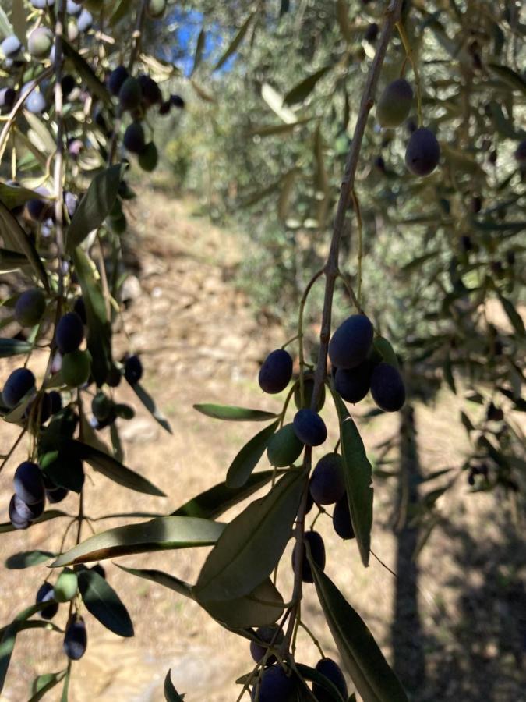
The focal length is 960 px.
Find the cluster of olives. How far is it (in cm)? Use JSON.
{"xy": [137, 108], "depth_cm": 48.3}
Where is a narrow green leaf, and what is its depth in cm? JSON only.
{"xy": [356, 479], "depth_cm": 31.9}
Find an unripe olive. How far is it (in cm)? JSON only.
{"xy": [394, 103], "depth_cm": 38.1}
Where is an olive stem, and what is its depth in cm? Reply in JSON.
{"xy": [414, 68], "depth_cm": 37.6}
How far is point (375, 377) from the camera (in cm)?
35.7
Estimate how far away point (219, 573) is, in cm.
30.7
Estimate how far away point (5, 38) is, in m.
0.51
